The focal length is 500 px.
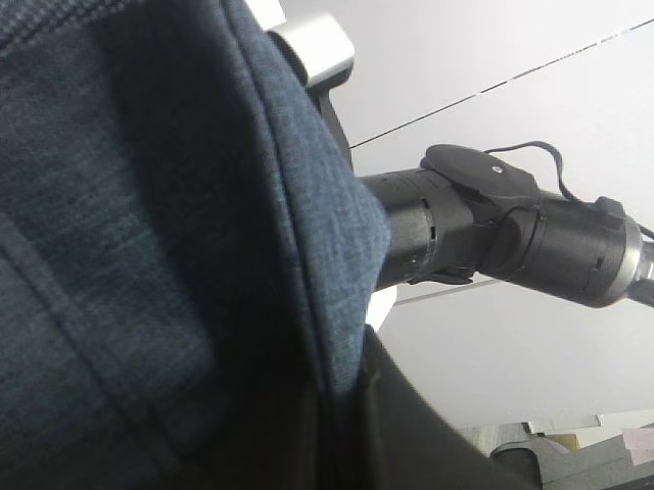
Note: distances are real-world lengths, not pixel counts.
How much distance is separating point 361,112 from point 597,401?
2.373 feet

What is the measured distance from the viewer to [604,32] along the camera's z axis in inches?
29.27

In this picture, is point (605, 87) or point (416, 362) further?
point (416, 362)

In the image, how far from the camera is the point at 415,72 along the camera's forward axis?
33.40 inches

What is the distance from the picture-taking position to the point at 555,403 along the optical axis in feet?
3.347

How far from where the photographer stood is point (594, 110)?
79.1 cm

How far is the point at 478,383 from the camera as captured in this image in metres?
1.052

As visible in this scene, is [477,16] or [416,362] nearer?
[477,16]

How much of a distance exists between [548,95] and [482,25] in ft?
0.499

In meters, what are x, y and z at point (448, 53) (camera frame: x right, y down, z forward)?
(0.197, -0.284, 0.820)

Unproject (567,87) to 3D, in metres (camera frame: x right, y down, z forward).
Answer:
(0.375, -0.220, 0.789)

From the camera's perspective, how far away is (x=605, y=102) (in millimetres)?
781

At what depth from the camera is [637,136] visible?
78.7cm

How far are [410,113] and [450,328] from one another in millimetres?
437

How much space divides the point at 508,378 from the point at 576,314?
0.196 meters

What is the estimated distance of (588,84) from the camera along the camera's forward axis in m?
0.779

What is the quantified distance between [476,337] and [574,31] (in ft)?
1.886

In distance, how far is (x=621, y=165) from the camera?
2.662 ft

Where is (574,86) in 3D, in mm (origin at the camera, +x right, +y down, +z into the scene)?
(384, -221, 785)

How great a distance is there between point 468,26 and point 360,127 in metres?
0.242
